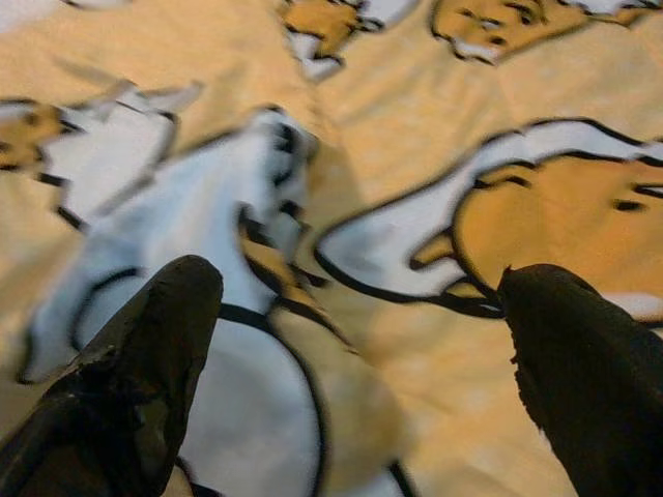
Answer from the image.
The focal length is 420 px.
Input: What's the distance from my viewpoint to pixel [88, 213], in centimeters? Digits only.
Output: 23.7
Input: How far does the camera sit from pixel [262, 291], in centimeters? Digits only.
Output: 15.6
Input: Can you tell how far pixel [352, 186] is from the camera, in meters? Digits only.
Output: 0.251
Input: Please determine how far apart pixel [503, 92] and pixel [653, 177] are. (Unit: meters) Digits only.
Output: 0.106
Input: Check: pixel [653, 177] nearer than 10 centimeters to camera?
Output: No
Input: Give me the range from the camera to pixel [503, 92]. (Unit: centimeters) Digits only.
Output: 28.6
